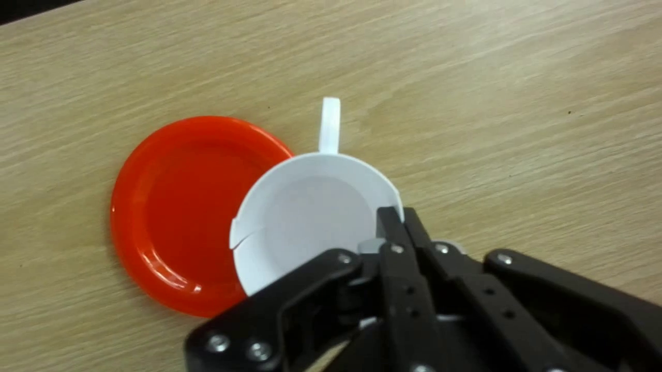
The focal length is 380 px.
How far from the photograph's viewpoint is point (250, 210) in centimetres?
17.9

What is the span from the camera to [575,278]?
0.111 meters

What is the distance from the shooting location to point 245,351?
0.085 meters

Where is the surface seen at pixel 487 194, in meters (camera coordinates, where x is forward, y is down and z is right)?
(0.275, 0.005, 0.113)

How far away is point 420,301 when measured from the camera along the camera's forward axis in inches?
3.66

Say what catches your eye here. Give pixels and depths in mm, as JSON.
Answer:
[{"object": "wood-grain table", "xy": [517, 129], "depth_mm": 274}, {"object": "orange plate", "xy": [170, 217], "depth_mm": 259}, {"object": "white mug", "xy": [315, 217], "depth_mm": 184}]

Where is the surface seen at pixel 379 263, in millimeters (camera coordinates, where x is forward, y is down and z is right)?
(121, 24, 15)

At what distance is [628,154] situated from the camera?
27.9cm

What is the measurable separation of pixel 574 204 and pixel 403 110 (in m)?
0.145

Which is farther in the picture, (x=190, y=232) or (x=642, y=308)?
(x=190, y=232)

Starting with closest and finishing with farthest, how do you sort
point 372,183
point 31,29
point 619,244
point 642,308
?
point 642,308, point 372,183, point 31,29, point 619,244

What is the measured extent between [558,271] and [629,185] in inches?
8.92

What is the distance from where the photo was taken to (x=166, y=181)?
257 mm

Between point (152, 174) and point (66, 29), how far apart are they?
11.3cm

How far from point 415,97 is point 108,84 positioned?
0.210 m

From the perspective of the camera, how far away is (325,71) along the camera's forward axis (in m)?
0.264

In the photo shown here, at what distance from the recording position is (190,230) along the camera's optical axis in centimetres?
26.0
